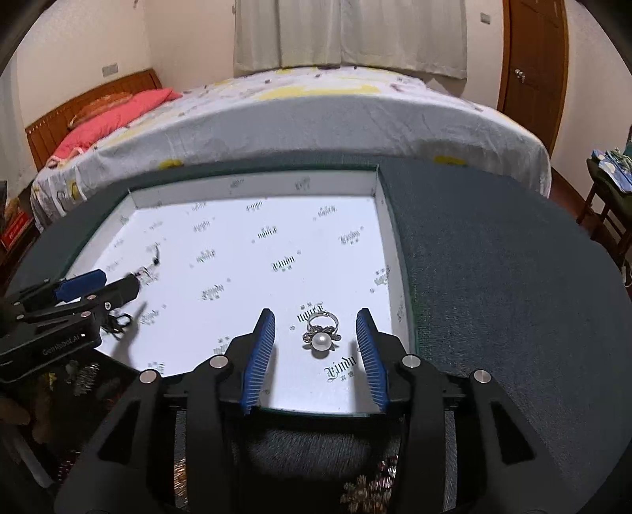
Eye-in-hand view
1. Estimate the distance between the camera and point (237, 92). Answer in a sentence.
Point (237, 92) appears at a camera distance of 65.9 cm.
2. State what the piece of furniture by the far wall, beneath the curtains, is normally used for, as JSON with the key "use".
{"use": "sleeping"}
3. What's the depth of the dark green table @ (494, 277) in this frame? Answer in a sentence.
In camera coordinates, the dark green table @ (494, 277) has a depth of 16.7 cm.
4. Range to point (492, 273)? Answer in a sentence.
The image puts point (492, 273) at a depth of 17.1 cm.
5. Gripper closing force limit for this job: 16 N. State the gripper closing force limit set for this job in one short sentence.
The gripper closing force limit is 16 N.
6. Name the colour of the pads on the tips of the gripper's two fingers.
Blue
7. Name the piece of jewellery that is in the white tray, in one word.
Ring
